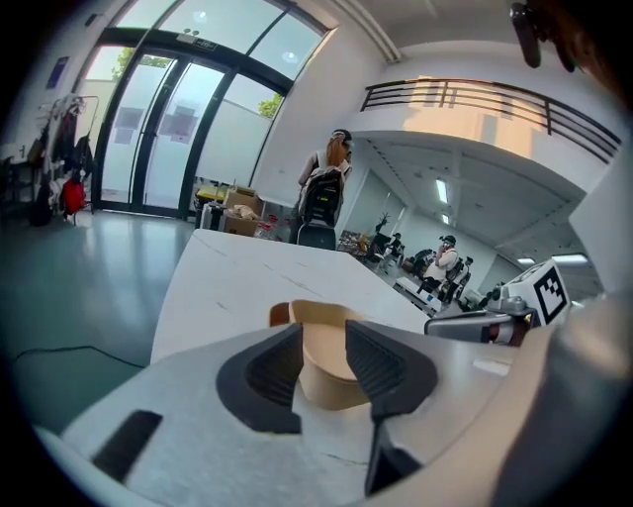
- Distance (the surface at x=361, y=240, the surface at x=283, y=221): 2.71 metres
- measured depth of the surface at x=212, y=270: 0.28 metres
- depth reading for the surface at x=316, y=291: 0.37 metres
- camera-to-surface at x=283, y=221 distance: 2.28 metres
